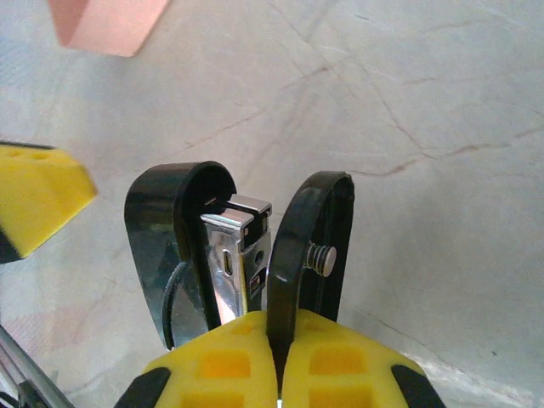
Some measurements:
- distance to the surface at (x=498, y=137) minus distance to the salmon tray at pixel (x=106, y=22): -100 mm
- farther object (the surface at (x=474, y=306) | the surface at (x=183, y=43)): the surface at (x=183, y=43)
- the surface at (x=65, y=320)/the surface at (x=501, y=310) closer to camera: the surface at (x=501, y=310)
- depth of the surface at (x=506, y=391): 103 mm
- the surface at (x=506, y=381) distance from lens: 103 mm
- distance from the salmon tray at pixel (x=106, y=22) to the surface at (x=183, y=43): 48 mm
